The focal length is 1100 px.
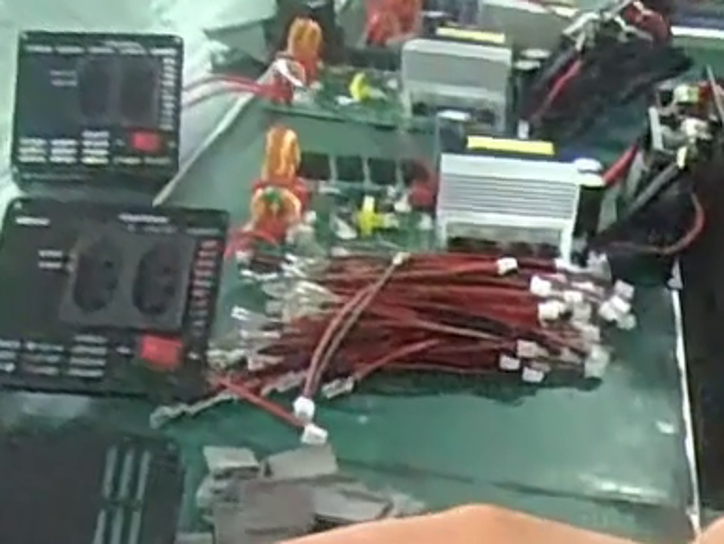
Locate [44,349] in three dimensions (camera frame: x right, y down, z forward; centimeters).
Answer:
(-13.0, 3.2, 45.7)

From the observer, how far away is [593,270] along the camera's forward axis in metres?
0.56

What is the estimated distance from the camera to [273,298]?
1.681 feet

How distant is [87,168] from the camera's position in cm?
65.3

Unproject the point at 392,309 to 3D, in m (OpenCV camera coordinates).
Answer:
(0.013, 0.017, 0.488)

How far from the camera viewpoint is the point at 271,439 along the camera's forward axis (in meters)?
0.43

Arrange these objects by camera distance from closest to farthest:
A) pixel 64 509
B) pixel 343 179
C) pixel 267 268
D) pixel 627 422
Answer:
pixel 64 509
pixel 627 422
pixel 267 268
pixel 343 179

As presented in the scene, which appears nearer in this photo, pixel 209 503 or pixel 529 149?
pixel 209 503

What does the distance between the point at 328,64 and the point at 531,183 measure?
0.916 feet

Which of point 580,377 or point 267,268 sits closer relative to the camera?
point 580,377

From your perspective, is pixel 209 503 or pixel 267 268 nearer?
pixel 209 503

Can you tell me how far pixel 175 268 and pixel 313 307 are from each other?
6.1cm

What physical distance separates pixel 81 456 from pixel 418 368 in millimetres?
178

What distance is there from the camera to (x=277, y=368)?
460 millimetres

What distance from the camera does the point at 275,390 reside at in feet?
1.49

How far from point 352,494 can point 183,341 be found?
0.10 m

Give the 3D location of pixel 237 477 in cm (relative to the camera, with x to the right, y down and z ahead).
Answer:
(-4.5, 7.4, 40.0)

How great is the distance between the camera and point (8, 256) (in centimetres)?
47.8

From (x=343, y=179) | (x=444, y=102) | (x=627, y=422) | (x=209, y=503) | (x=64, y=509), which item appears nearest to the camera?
(x=64, y=509)

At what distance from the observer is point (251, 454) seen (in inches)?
16.57

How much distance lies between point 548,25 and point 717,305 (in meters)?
0.44

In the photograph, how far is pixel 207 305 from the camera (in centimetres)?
47.3
